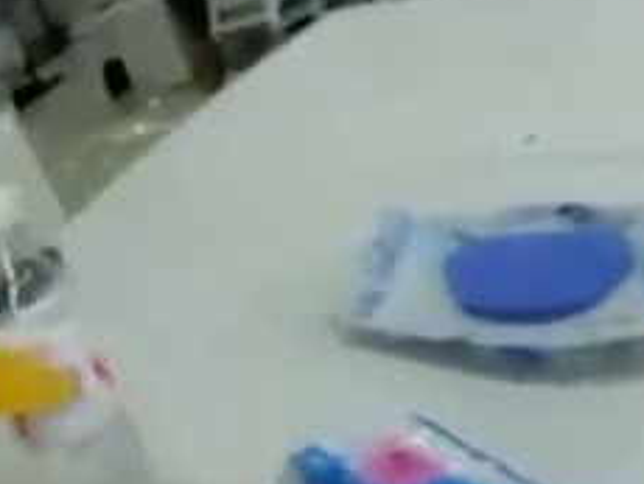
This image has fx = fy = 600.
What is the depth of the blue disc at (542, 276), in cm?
33.1
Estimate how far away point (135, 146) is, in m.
3.382
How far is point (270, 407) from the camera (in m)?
0.314
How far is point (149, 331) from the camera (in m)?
0.403
